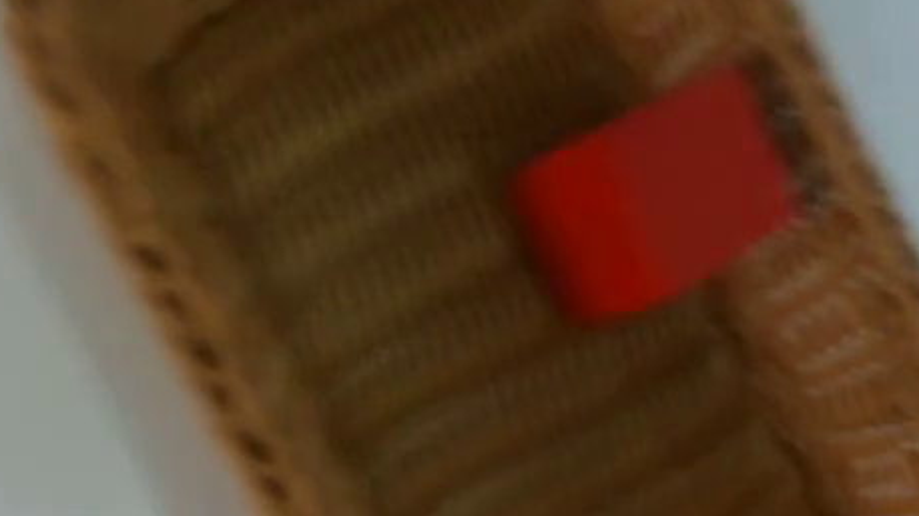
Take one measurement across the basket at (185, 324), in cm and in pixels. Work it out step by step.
Real size: about 19.2 cm
Edge pixels: (226, 447), (862, 143)
Size in the image = sqrt((862 - 226)^2 + (447 - 143)^2) = 705 px
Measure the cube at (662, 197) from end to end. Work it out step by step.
Real size: about 7.1 cm
Edge pixels: (544, 261), (772, 139)
Size in the image = sqrt((772 - 544)^2 + (261 - 139)^2) = 259 px
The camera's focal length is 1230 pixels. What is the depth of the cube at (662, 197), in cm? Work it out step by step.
Depth = focal length * real size / size in the image = 1230 * 7.1 / 259 = 33.7 cm
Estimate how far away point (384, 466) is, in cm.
35.2
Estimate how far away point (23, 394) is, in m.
0.341
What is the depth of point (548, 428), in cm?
36.4
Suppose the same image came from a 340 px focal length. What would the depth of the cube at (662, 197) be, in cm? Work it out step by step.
Depth = focal length * real size / size in the image = 340 * 7.1 / 259 = 9.3 cm
